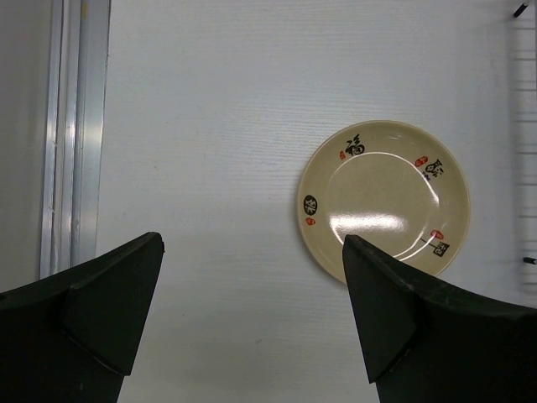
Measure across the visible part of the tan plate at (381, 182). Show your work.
Actual size ≈ 15.1 cm
Edge pixels: (297, 205), (468, 193)
Size in pixels = sqrt((468 - 297)^2 + (205 - 193)^2) = 171 px
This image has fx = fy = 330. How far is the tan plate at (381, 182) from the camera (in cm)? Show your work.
Distance = focal length * actual size / size in pixels = 330 * 15.1 / 171 = 29.1 cm
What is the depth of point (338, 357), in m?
0.295
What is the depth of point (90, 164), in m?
0.326
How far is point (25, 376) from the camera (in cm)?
6.9
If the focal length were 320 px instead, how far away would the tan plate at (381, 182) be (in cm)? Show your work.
Distance = focal length * actual size / size in pixels = 320 * 15.1 / 171 = 28.3 cm
